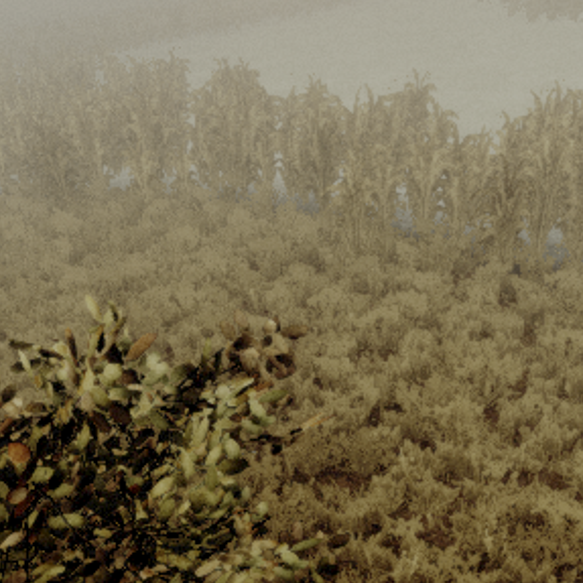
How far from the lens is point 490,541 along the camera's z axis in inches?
218

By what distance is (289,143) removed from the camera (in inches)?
567

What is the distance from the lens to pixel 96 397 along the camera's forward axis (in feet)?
8.47

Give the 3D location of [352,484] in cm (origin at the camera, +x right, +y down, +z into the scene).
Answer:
(64, 207, 676)

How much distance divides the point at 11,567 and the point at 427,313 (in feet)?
24.2

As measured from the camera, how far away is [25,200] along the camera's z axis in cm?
1645

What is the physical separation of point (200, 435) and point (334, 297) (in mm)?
6786

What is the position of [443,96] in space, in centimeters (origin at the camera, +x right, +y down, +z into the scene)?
(469, -592, 2270)

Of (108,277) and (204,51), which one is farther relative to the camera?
(204,51)

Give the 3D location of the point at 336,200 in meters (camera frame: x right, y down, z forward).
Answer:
(0.66, -1.37, 10.93)

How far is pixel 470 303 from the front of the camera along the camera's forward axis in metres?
9.21

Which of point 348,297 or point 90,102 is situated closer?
point 348,297

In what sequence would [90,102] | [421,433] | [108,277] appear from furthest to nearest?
[90,102] → [108,277] → [421,433]

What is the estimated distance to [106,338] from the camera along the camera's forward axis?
103 inches

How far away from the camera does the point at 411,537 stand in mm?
5614

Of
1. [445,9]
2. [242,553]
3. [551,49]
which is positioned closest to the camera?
[242,553]

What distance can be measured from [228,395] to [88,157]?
549 inches

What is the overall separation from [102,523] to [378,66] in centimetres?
2711

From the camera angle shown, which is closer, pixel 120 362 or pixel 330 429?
pixel 120 362

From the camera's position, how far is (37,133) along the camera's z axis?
16554 millimetres
